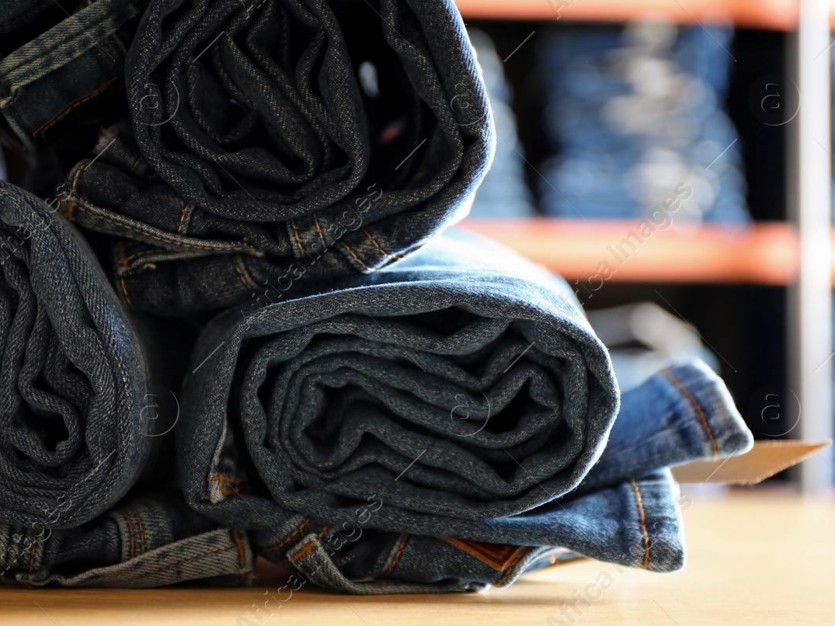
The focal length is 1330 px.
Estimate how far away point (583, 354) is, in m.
0.390
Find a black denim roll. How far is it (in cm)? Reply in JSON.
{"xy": [285, 116], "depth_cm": 40.4}
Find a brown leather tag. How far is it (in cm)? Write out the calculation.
Pixel: (488, 551)
Edges: (438, 538), (519, 558)
Apparent size = sqrt((519 - 438)^2 + (558 - 538)^2) = 83 px
True size ≈ 2.6 cm
Depth = focal length * true size / apparent size = 1330 * 2.6 / 83 = 41.7 cm
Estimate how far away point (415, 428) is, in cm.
40.6
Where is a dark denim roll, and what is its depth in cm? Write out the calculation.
Pixel: (398, 396)
Edges: (178, 433), (607, 363)
Apparent size = sqrt((607 - 178)^2 + (433 - 363)^2) = 435 px
True size ≈ 13.1 cm
Depth = focal length * true size / apparent size = 1330 * 13.1 / 435 = 40.1 cm
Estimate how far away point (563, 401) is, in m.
0.395
